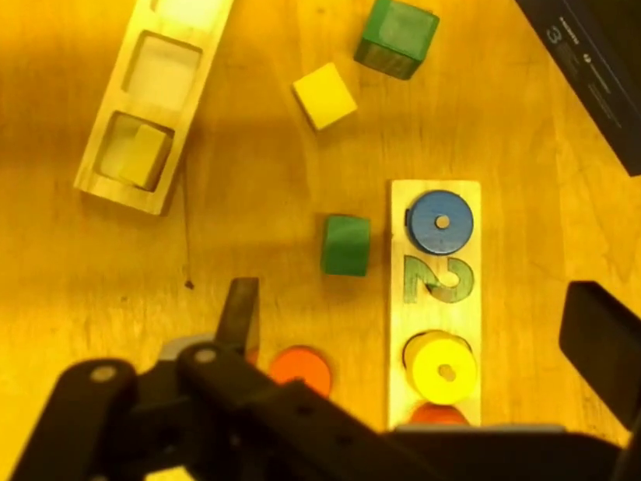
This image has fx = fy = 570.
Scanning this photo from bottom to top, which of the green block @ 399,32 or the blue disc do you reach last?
The green block.

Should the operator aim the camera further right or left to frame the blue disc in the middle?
Right.

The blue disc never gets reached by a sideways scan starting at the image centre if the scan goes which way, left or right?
Left.

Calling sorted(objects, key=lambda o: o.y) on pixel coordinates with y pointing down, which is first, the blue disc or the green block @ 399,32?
The green block.

